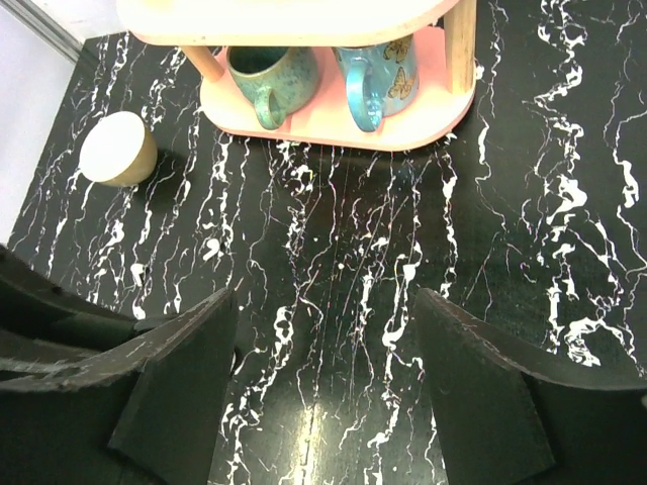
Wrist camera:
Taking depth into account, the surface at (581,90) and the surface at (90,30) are 85.6 cm apart.
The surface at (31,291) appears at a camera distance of 21.3 cm.
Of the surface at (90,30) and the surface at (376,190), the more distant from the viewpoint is the surface at (90,30).
